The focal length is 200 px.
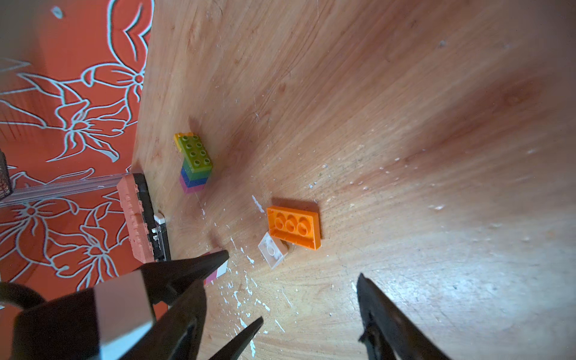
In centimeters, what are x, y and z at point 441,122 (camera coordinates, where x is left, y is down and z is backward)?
(-9.6, -3.0, -12.1)

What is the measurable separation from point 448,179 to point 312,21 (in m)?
0.150

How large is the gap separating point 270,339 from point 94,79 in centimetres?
65.3

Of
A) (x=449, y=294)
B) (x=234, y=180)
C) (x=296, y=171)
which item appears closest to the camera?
(x=449, y=294)

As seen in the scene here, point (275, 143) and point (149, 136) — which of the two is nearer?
point (275, 143)

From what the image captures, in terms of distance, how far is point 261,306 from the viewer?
0.298 meters

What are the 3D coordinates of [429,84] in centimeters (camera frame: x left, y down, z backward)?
(-9.0, -5.1, -12.2)

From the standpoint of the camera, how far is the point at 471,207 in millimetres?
118

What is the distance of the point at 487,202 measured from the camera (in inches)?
4.44

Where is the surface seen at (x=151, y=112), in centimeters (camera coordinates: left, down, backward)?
(32.9, -14.7, -50.8)

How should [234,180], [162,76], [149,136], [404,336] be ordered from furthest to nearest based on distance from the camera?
[149,136]
[162,76]
[234,180]
[404,336]

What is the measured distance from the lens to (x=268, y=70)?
0.690ft

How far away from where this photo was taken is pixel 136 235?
24.79 inches

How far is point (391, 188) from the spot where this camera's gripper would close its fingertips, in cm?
10.3

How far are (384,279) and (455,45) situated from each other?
0.504 feet

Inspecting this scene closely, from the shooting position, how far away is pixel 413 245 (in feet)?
0.468

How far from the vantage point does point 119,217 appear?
32.09 inches

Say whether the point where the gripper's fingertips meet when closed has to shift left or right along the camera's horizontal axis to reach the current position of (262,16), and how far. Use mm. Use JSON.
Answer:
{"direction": "left", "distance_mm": 20}

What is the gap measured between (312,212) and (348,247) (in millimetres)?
42

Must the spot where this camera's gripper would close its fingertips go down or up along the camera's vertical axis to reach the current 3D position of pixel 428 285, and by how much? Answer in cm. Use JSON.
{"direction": "down", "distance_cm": 2.1}

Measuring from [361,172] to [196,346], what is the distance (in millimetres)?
143

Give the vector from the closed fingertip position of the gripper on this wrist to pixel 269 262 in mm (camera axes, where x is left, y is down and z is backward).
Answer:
(17, 53, -161)

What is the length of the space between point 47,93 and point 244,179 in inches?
22.28

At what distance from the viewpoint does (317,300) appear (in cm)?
21.7

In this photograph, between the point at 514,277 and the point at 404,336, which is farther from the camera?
the point at 514,277

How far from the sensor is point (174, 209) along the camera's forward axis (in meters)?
0.512

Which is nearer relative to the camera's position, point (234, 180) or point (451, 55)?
point (451, 55)
